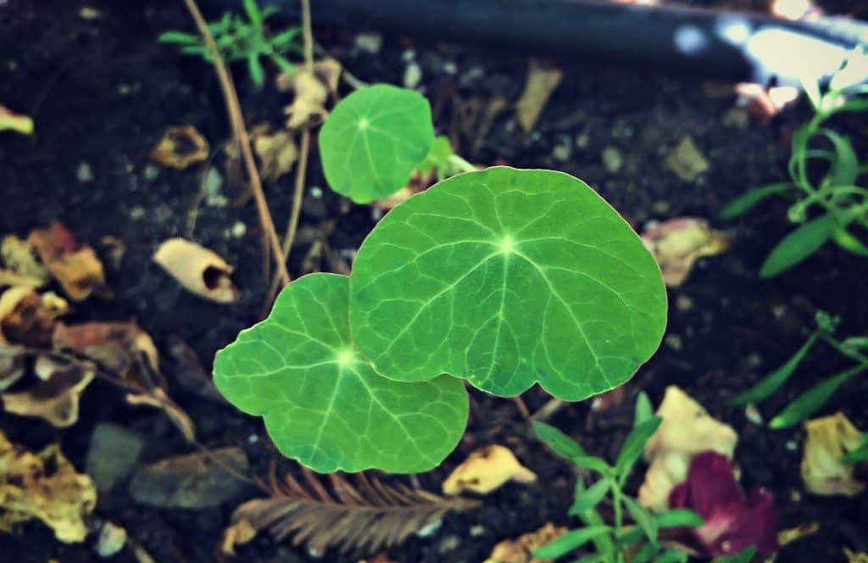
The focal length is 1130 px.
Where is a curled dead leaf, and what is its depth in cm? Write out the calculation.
Location: (680, 445)
Opposite edges: (645, 505), (702, 407)
Span in the image = √((702 - 645)² + (505 - 407)²) = 113 px
True span ≈ 2.6 cm
Depth = focal length · true span / span in the image = 1130 · 2.6 / 113 = 26.0 cm
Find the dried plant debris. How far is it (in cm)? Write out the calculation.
Location: (341, 513)
Opposite edges: (231, 518), (476, 504)
Span in the image = √((476 - 231)² + (518 - 504)²) = 245 px
True span ≈ 5.4 cm
Depth = focal length · true span / span in the image = 1130 · 5.4 / 245 = 24.9 cm
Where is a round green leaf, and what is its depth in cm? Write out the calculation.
Location: (509, 287)
Opposite edges: (350, 279), (664, 297)
Span in the image = √((664 - 350)² + (297 - 279)²) = 315 px
True span ≈ 5.8 cm
Depth = focal length · true span / span in the image = 1130 · 5.8 / 315 = 20.8 cm
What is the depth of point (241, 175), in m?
0.278
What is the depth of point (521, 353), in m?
0.207
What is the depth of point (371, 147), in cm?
24.0
